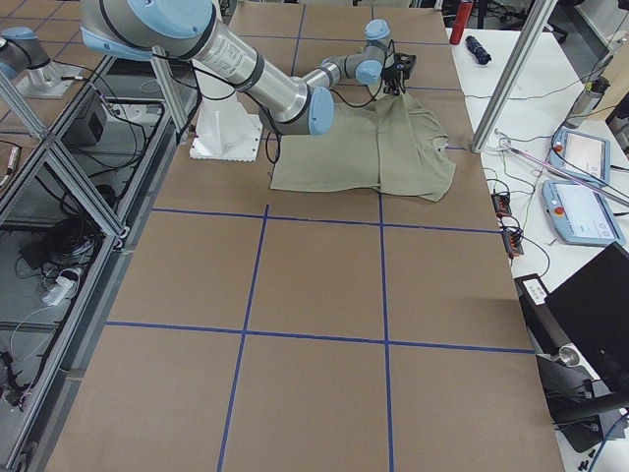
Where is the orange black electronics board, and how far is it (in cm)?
(501, 204), 137.4 cm
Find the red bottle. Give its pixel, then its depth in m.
(462, 15), 1.978 m
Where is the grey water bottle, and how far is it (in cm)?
(594, 90), 154.7 cm
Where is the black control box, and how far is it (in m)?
(87, 126), 2.409 m
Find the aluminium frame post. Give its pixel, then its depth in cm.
(536, 22), 103.0 cm
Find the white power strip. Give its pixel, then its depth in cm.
(63, 285), 184.6 cm
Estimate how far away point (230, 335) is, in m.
1.015
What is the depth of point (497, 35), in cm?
217.5
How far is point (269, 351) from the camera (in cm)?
98.9
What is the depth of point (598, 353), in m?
0.900
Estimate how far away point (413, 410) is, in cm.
90.8
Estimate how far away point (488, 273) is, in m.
1.127
